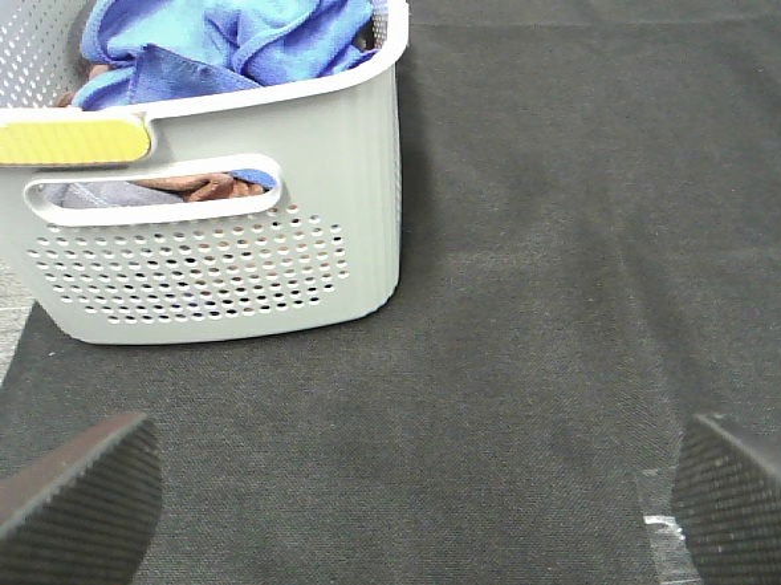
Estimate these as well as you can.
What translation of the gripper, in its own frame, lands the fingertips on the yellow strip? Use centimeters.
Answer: 14.9 centimetres to the left / 3.0 centimetres up / 19.1 centimetres forward
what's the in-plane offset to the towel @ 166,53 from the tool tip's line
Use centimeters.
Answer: 16.5 centimetres to the left / 6.3 centimetres up
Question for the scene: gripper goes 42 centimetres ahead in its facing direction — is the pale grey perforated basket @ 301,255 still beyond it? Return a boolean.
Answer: false
